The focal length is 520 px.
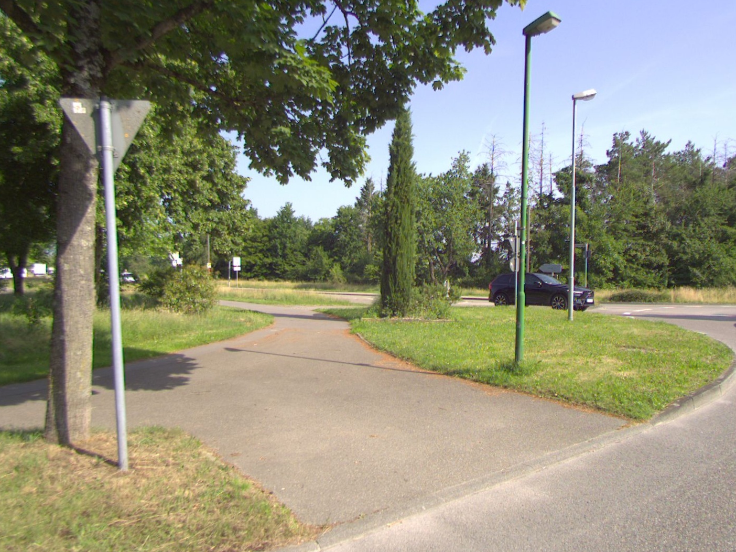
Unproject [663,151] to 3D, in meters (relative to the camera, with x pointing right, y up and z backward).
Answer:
(33.61, 13.66, -58.96)

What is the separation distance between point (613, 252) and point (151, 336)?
42796 mm

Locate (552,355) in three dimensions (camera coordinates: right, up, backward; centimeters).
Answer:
(303, -124, -848)

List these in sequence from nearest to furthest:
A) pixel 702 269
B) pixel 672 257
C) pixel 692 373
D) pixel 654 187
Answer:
pixel 692 373
pixel 702 269
pixel 672 257
pixel 654 187

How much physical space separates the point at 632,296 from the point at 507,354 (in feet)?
83.8

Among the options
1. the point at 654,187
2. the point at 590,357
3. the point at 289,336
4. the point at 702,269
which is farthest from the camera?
the point at 654,187

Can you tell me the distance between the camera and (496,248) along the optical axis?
202 ft

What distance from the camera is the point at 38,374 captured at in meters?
7.59

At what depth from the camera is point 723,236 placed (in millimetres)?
48071

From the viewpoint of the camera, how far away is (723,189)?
46374 millimetres

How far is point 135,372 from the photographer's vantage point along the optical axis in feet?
26.5

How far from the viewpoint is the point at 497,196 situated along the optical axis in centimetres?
5747

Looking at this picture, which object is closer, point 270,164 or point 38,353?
point 270,164

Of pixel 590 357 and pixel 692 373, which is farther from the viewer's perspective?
pixel 590 357

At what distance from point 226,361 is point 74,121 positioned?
606 cm

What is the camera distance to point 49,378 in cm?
749

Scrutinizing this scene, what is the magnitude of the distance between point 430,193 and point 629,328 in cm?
3560

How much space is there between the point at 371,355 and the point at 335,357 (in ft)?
2.28

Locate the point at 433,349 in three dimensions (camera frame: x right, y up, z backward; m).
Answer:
(1.21, -1.32, -9.68)

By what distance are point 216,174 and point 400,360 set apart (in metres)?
10.7

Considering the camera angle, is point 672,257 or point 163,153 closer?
point 163,153

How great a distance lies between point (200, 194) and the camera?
16.3m

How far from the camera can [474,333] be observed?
1165 cm
